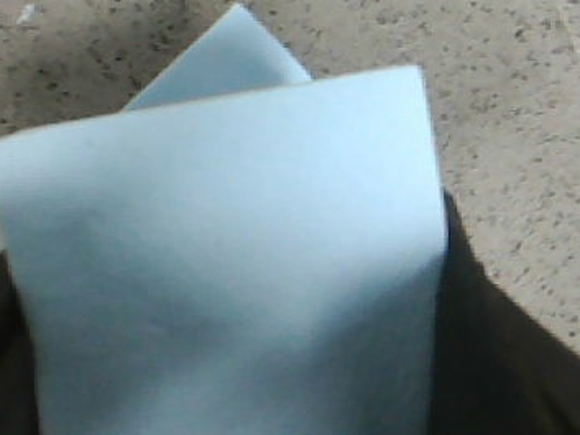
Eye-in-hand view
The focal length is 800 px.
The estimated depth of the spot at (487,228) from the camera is 259mm.
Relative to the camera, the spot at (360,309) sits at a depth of 110mm.
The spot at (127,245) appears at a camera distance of 102mm.
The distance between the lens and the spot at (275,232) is 105mm.
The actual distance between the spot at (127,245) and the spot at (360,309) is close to 32mm.
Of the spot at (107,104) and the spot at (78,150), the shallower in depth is the spot at (78,150).
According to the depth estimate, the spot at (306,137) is 104mm from the camera.
